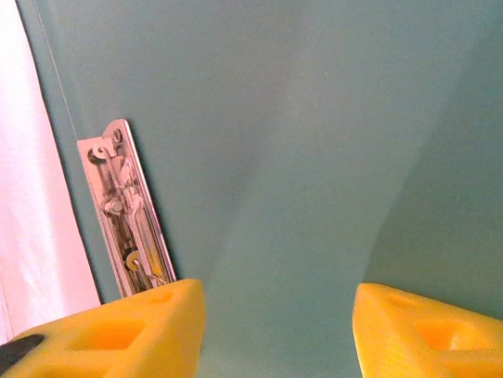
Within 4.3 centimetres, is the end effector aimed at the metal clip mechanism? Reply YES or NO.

NO.

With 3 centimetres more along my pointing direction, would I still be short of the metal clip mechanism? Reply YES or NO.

YES.

